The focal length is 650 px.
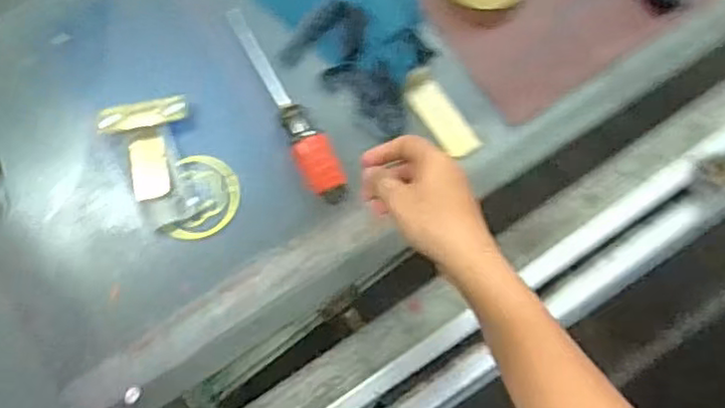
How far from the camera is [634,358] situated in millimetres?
1438

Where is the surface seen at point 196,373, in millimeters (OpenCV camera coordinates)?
(-156, 156, 609)

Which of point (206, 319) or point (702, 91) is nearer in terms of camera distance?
point (206, 319)

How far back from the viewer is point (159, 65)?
0.645 m

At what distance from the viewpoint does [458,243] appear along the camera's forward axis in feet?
1.506

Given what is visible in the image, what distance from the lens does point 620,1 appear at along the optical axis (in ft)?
2.299

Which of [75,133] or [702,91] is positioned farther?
[702,91]

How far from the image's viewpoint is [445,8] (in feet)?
2.297

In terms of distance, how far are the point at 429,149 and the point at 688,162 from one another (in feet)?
0.938

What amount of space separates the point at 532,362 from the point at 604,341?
112.9 cm

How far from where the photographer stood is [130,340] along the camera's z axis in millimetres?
607

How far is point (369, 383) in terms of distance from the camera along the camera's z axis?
591mm

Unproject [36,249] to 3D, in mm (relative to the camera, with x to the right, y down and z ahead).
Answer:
(-312, 42, 608)

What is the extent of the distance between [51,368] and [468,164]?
0.440 m

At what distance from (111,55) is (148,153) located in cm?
11.8

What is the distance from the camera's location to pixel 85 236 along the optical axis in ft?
2.009

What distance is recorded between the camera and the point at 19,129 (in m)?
0.624

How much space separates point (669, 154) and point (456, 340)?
0.298 metres

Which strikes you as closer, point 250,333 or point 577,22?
point 250,333

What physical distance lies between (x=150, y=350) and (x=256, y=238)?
14.1cm

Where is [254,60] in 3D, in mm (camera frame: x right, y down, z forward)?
(-112, -147, 649)
